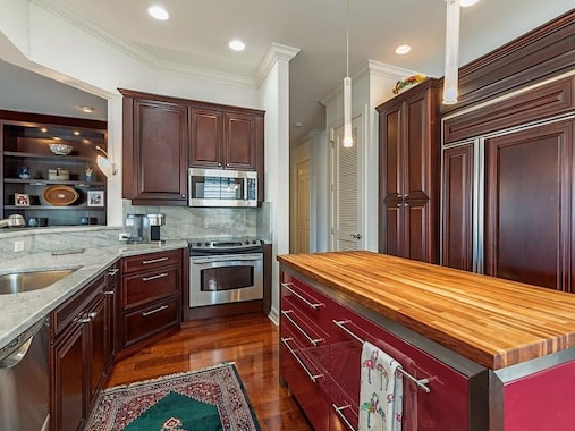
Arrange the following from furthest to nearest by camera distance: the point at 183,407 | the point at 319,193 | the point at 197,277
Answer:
1. the point at 319,193
2. the point at 197,277
3. the point at 183,407

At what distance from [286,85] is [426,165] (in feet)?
5.70

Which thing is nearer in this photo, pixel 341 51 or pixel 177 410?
pixel 177 410

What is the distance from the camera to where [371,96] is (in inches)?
137

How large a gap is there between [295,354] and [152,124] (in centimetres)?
277

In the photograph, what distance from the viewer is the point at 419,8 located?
2.45 m

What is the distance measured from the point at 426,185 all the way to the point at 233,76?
9.18ft

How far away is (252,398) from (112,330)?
1.26 metres

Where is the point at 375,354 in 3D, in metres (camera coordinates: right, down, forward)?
(0.30, 0.47, 0.95)

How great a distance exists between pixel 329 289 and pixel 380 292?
303 millimetres

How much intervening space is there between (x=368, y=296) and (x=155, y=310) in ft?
7.97

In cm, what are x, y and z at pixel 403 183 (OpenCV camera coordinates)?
(122, -34, 296)

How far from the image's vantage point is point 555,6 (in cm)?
232

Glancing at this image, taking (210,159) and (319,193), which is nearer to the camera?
(210,159)

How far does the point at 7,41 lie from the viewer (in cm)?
227

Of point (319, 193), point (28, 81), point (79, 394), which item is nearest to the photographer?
point (79, 394)

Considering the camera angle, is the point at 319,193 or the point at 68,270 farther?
the point at 319,193

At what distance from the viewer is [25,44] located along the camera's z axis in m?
2.47

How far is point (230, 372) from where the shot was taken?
221cm

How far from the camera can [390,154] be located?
10.3 ft

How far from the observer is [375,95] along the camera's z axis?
3483mm

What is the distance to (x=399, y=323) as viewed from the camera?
2.89 ft

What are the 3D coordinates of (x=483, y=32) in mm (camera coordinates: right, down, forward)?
(1923, -1788, 2721)
